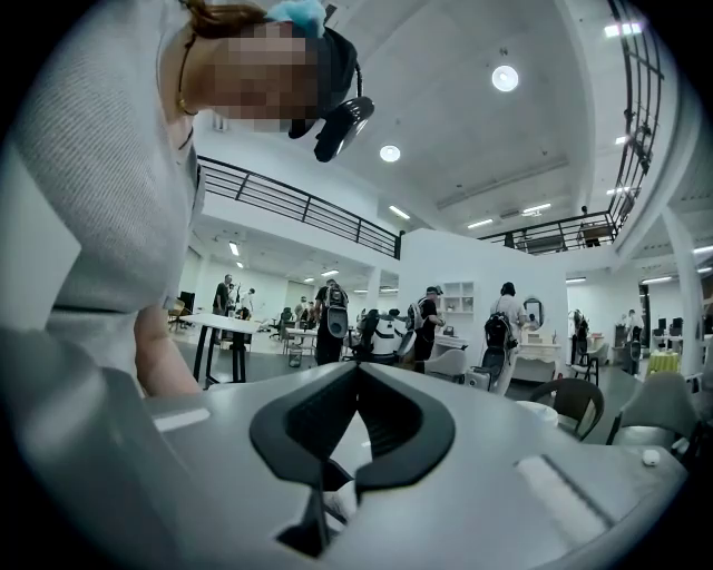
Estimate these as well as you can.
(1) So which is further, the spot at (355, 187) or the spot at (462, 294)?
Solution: the spot at (355, 187)
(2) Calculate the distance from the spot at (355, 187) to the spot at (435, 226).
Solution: around 3.85 m
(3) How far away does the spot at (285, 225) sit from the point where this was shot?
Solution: around 3.36 m
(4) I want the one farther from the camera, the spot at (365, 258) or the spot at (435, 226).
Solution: the spot at (435, 226)
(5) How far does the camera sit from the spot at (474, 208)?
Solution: around 6.04 m
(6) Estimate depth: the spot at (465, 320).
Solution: around 2.95 m
